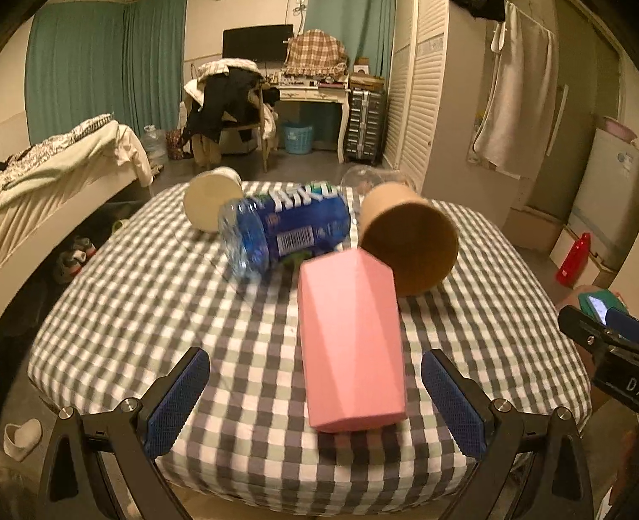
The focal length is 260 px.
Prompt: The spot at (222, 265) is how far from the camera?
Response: around 0.238 meters

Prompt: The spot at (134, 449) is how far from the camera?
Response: around 0.039 meters

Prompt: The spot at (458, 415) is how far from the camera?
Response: around 0.068 meters

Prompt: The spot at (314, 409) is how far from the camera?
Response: around 0.105 meters

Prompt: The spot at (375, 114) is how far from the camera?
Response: around 1.972 meters

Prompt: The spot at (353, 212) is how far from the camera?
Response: around 0.341 meters

